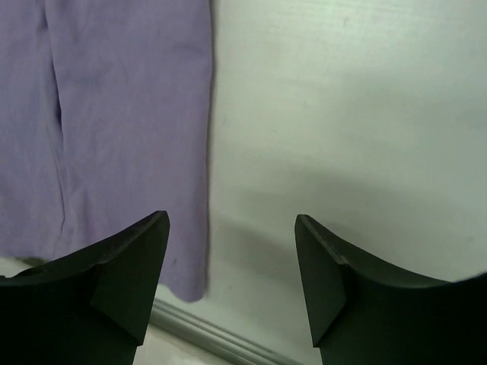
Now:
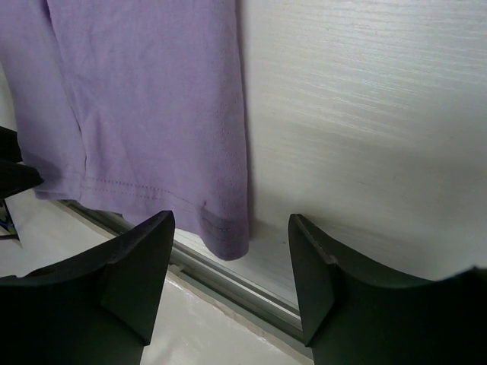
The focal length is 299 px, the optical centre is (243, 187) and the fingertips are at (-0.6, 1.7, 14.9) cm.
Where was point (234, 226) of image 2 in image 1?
[195, 279]
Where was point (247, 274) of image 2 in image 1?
[203, 316]
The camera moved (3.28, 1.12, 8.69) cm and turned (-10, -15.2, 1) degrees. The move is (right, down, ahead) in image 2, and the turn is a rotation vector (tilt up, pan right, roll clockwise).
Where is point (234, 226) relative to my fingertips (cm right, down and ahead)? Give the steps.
Same point in image 1: (195, 279)
Lens distortion: small
With the camera's turn undone = (195, 279) rotated by (10, 15.2, -1) degrees = (276, 224)
Parallax in x = 276 − 234 = 42 px
Pixels from centre = 276 − 243 = 33 px
Depth = (focal length × move right − pixels from centre × move ahead) / parallax = (299 × 3.28 − 33 × 8.69) / 42 = (980.72 − 286.77) / 42 = 693.95 / 42 = 16.5 cm
Right of the camera = (x − centre x) × depth / focal length = (234 − 243) × 16.5 / 299 = -0.5 cm
Down from the camera = (y − centre y) × depth / focal length = (226 − 187) × 16.5 / 299 = 2.2 cm
From the fingertips = (right, down, depth) − fingertips = (-0.5, 2.2, 16.5) − (-0.6, 1.7, 14.9) = (0.1, 0.5, 1.6) cm
Between the fingers? maybe
